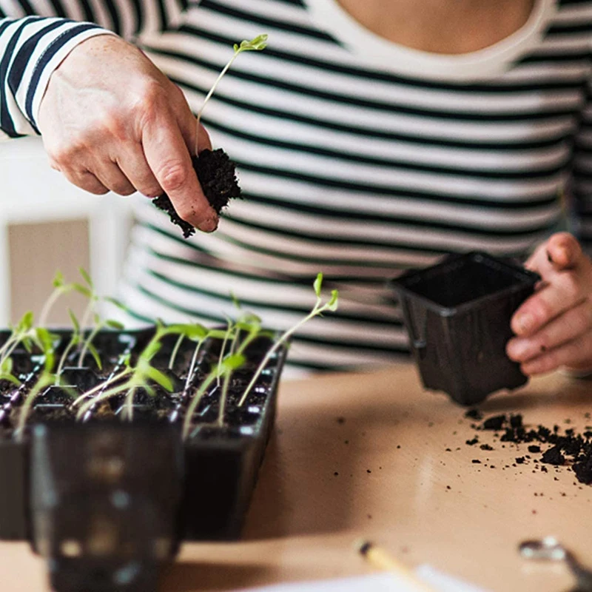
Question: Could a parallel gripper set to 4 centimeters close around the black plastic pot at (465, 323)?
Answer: no

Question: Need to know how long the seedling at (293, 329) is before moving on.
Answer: 8.6 centimeters

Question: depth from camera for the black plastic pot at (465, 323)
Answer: 80.3 centimeters

